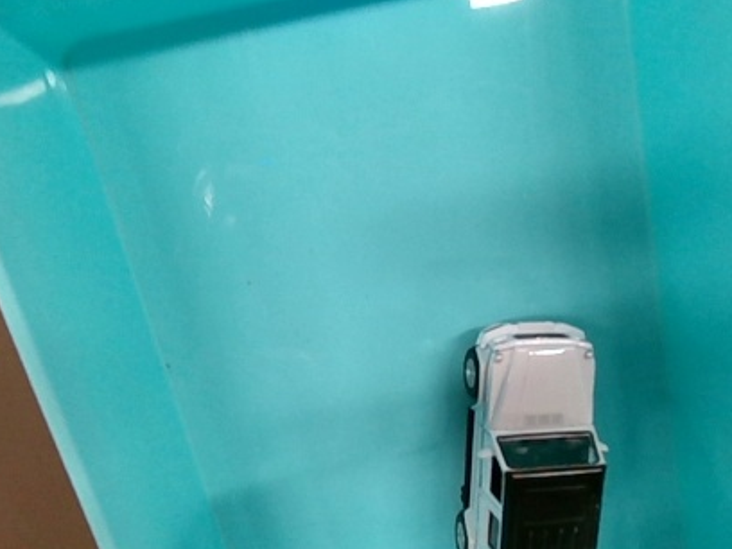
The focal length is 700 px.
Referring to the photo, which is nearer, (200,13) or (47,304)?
(47,304)

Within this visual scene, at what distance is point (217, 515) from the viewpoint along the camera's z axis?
11.90 inches

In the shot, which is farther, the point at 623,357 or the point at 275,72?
the point at 623,357

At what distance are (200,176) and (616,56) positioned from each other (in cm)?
17.6

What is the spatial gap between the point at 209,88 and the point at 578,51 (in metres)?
0.148

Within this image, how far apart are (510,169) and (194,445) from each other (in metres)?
0.178

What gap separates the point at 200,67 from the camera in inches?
10.65

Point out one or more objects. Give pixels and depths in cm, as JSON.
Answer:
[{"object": "white jeep toy", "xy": [533, 467], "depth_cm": 26.4}]

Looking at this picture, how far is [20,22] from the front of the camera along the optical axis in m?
0.223

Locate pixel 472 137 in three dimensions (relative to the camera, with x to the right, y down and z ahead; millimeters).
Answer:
(44, -56, 288)

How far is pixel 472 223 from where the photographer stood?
295 millimetres

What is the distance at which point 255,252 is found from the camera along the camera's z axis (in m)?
0.285

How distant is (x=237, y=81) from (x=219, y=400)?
0.422 ft

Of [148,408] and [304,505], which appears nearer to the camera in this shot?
[148,408]

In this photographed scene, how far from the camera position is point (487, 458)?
0.278 meters

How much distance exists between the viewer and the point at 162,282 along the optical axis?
282 millimetres

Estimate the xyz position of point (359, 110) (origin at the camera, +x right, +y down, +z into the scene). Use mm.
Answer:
(-2, -64, 281)

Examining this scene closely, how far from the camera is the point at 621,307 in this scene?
309 mm
